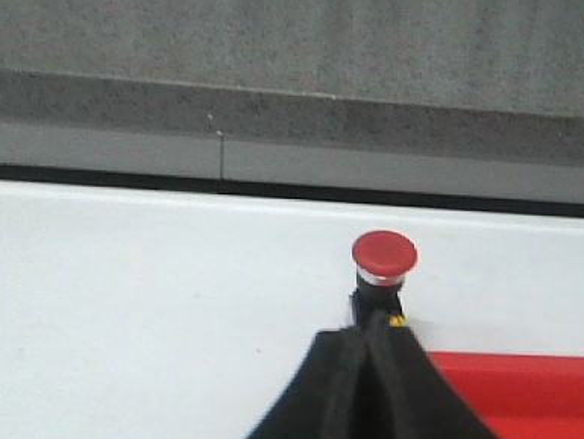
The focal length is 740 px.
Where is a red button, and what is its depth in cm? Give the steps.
Location: (383, 252)
Endpoints: (352, 252), (416, 252)
Apparent size = 416 - 352 = 64 px
Real size: about 3.7 cm
Depth = focal length * real size / apparent size = 740 * 3.7 / 64 = 42.8 cm
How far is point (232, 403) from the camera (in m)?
0.427
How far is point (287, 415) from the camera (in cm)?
8.8
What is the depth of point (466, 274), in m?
0.543
